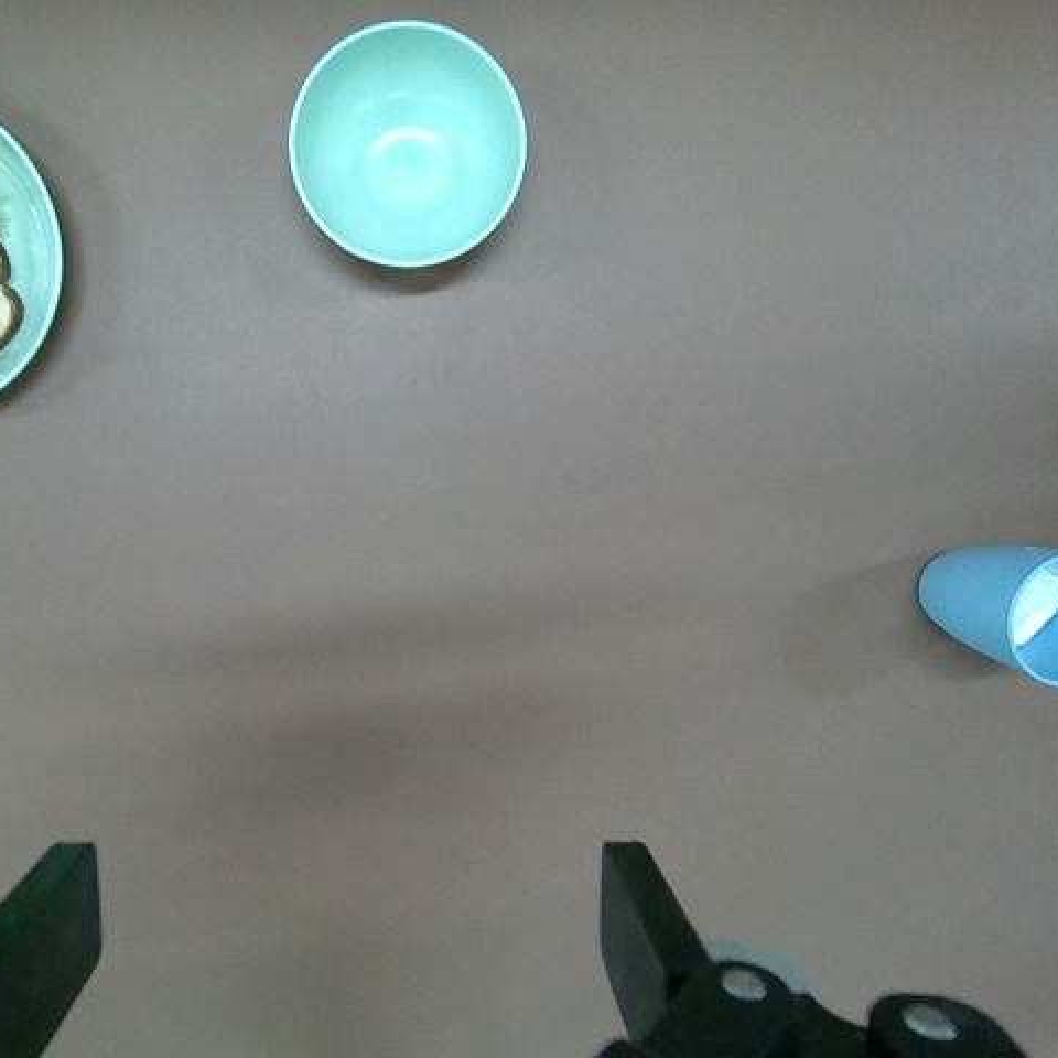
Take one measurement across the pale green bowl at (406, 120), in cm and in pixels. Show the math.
Real size ≈ 13.5 cm
Edge pixels: (289, 144), (525, 144)
Apparent size = 525 - 289 = 236 px
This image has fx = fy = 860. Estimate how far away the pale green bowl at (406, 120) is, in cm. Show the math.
Distance = focal length * real size / apparent size = 860 * 13.5 / 236 = 49.2 cm
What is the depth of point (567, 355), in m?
0.56
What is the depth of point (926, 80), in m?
0.54
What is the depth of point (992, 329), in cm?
56.2
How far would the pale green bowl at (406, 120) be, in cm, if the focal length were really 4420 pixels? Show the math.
Distance = focal length * real size / apparent size = 4420 * 13.5 / 236 = 252.8 cm
